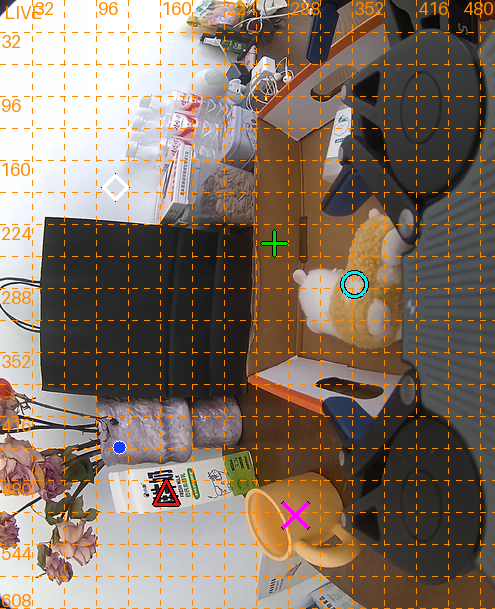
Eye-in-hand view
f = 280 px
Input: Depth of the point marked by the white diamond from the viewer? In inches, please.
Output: The point marked by the white diamond lies at roughly 17.3 inches from the camera.
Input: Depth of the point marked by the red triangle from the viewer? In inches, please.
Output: The estimated depth of the point marked by the red triangle from the camera is 13.2 inches.
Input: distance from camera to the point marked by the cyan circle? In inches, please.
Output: The range from the camera to the point marked by the cyan circle is 7.7 inches.
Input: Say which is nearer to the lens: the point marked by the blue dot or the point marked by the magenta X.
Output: In the comparison between the point marked by the blue dot and the point marked by the magenta X, the closer to the camera is the point marked by the magenta X.
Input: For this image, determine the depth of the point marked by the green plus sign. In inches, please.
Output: The camera is separated from the point marked by the green plus sign by 12.4 inches.
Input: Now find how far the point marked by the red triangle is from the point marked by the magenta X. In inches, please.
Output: A straight line from the point marked by the magenta X to the point marked by the red triangle would be 8.5 inches long.
